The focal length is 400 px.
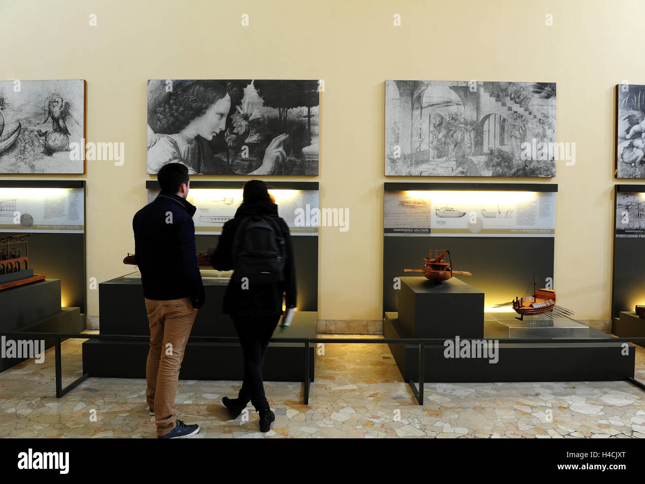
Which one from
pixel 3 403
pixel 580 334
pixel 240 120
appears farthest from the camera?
pixel 240 120

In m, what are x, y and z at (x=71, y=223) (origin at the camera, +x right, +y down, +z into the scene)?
(-3.93, -0.29, 6.31)

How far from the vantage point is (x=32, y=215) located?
250 inches

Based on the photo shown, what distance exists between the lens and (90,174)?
249 inches

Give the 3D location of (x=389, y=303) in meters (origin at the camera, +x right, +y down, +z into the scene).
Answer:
(1.04, 0.96, 6.28)

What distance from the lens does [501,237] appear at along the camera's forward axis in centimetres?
626

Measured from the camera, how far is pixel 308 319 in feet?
17.8

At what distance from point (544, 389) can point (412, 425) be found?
5.73 feet

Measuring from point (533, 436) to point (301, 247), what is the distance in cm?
388

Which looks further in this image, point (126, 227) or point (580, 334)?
point (126, 227)

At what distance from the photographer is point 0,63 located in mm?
6302

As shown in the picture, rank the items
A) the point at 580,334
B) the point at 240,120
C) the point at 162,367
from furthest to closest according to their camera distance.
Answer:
the point at 240,120, the point at 580,334, the point at 162,367

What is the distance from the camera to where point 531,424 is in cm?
349

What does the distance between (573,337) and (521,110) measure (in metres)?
3.42

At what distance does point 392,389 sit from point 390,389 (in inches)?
0.8

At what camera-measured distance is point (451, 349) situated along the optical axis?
4.44m

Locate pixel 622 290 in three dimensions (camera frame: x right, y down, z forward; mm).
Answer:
(4674, 749, 6303)

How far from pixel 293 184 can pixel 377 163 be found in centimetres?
133

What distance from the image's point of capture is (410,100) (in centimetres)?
612

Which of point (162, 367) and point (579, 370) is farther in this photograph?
point (579, 370)

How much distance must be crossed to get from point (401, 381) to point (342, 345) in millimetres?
1541

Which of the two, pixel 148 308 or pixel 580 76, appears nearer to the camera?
pixel 148 308

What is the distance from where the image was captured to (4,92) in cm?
625
